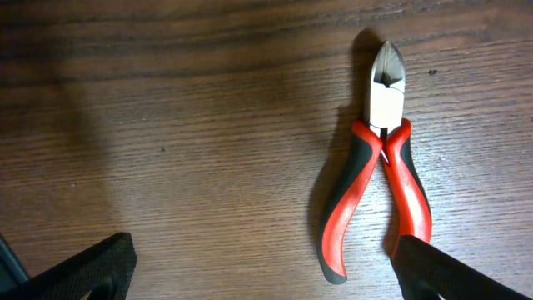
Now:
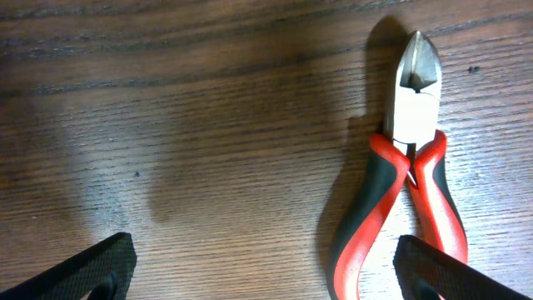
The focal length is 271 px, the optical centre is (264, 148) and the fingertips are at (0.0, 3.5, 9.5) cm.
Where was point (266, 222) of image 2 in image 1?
[267, 195]
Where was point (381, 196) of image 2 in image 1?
[360, 171]
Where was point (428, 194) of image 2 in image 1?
[398, 171]
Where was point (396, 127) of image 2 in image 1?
[371, 114]
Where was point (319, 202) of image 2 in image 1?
[311, 178]
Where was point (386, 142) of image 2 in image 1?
[365, 127]
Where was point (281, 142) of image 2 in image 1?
[282, 125]
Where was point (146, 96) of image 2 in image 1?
[175, 85]
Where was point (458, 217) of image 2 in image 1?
[423, 191]
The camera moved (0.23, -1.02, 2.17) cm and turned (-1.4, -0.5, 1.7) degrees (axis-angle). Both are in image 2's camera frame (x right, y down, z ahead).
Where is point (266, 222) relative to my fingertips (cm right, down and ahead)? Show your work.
Same point in image 1: (267, 195)
Lens distortion: small
Corrected for the turn = (267, 195) rotated by (1.4, 0.5, -1.7) degrees = (271, 188)
Disparity in y = 188 - 222 = -34 px
Pixels from centre = 188 - 148 = 40 px
Depth = (focal length * move down - pixels from centre * move ahead) / disparity = (271 * (-1.02) - 40 * 2.17) / (-34) = (-276.42 - 86.8) / (-34) = -363.22 / (-34) = 10.7 cm
Right of the camera = (x - centre x) * depth / focal length = (266 - 264) * 10.7 / 271 = 0.1 cm
Down from the camera = (y - centre y) * depth / focal length = (222 - 148) * 10.7 / 271 = 2.9 cm
From the fingertips = (right, down, depth) - fingertips = (0.1, 2.9, 10.7) - (0.0, 3.5, 9.5) = (0.1, -0.6, 1.2) cm
If I closed now, would that point be between the fingertips? maybe
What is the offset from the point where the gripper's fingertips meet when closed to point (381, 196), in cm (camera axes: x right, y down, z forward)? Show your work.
Same point in image 1: (360, 171)
Lens distortion: small
Corrected for the turn = (360, 171) rotated by (1.4, 0.5, -1.7) degrees = (363, 162)
Disparity in y = 162 - 196 = -34 px
Pixels from centre = 162 - 148 = 14 px
Depth = (focal length * move down - pixels from centre * move ahead) / disparity = (271 * (-1.02) - 14 * 2.17) / (-34) = (-276.42 - 30.38) / (-34) = -306.8 / (-34) = 9.0 cm
Right of the camera = (x - centre x) * depth / focal length = (381 - 264) * 9.0 / 271 = 3.9 cm
Down from the camera = (y - centre y) * depth / focal length = (196 - 148) * 9.0 / 271 = 1.6 cm
From the fingertips = (right, down, depth) - fingertips = (3.9, 1.6, 9.0) - (0.0, 3.5, 9.5) = (3.9, -1.9, -0.5) cm
If I closed now, would that point be between the fingertips? no
